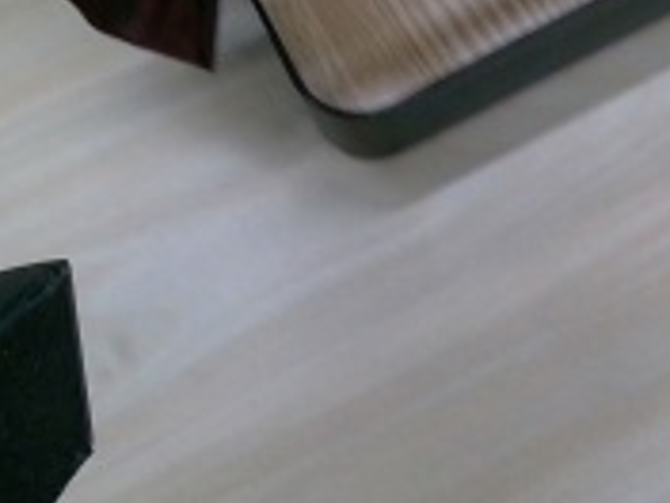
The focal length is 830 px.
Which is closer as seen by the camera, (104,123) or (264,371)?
(264,371)

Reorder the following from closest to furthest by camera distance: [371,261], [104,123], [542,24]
[542,24], [371,261], [104,123]

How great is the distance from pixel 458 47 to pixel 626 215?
63 millimetres

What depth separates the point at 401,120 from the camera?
0.674 ft

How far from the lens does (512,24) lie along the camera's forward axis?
0.716 ft

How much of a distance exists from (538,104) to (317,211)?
6.6 cm

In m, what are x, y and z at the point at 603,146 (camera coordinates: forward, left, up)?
(0.215, -0.072, 0.028)

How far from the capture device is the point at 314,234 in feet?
0.730

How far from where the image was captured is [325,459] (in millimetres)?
206

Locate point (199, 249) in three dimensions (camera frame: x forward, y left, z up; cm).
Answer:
(22.7, 3.5, 0.0)

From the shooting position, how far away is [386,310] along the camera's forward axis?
21.3 centimetres

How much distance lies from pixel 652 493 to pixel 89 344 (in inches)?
5.88

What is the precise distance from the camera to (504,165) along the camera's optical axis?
0.715ft

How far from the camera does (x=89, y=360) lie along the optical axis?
224mm

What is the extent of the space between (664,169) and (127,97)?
5.92 inches

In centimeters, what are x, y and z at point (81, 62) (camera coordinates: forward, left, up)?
(25.0, 7.2, 5.4)

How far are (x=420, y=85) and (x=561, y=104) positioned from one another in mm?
46

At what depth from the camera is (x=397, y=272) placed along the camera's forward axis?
0.707 ft

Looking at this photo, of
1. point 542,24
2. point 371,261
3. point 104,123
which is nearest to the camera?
point 542,24

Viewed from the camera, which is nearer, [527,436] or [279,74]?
[527,436]

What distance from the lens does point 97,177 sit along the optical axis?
0.784 ft

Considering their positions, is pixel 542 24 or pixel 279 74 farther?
pixel 279 74

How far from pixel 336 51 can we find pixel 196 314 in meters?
0.079
